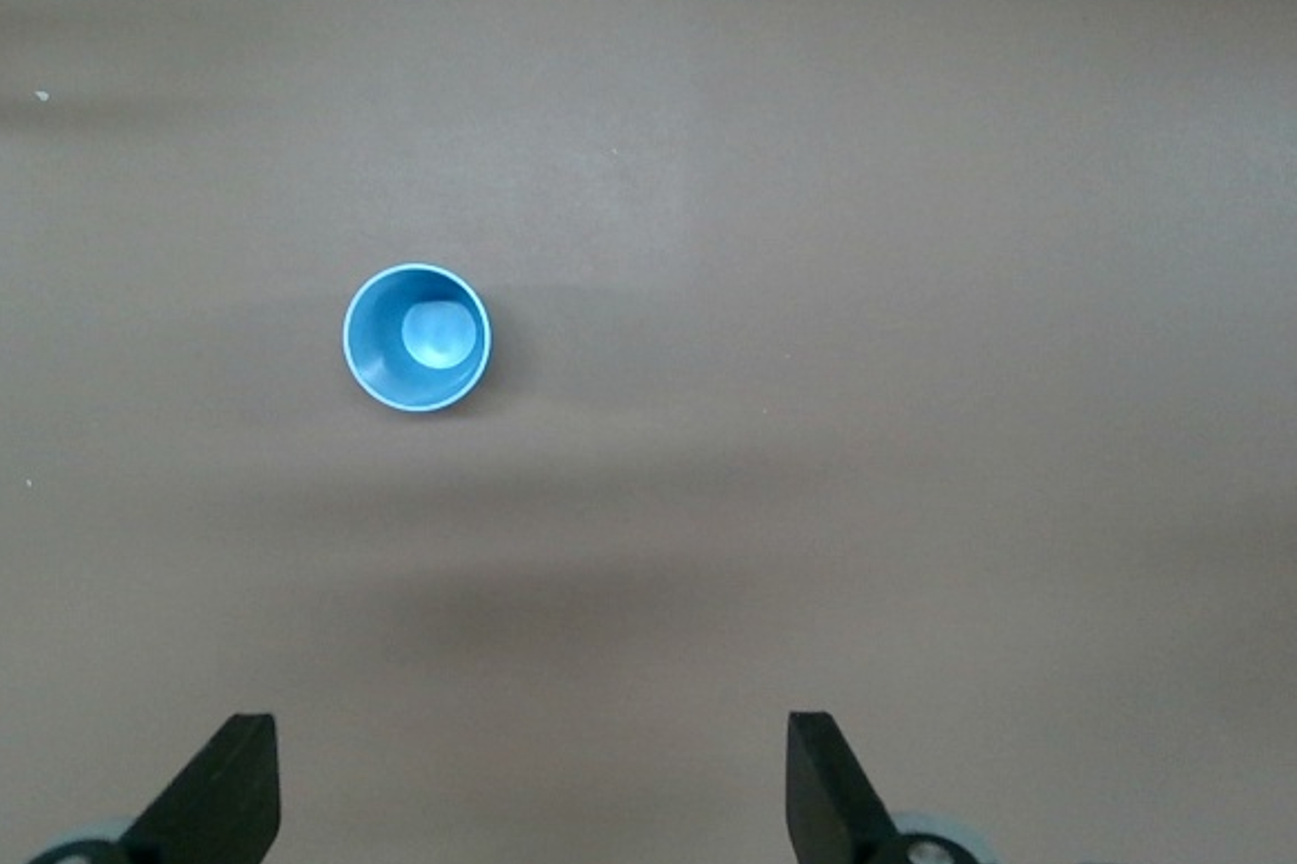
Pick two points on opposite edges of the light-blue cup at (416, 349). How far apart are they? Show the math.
True size: about 8.7 cm
Edge pixels: (416, 264), (416, 411)
Size in pixels = 411 - 264 = 147 px
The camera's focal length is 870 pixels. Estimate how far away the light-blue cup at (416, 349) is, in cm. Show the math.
Distance = focal length * true size / size in pixels = 870 * 8.7 / 147 = 51.5 cm
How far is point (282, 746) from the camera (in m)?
0.60
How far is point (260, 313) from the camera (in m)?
0.56
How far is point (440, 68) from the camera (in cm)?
54.1
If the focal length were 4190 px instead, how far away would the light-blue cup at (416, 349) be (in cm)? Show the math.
Distance = focal length * true size / size in pixels = 4190 * 8.7 / 147 = 248.0 cm
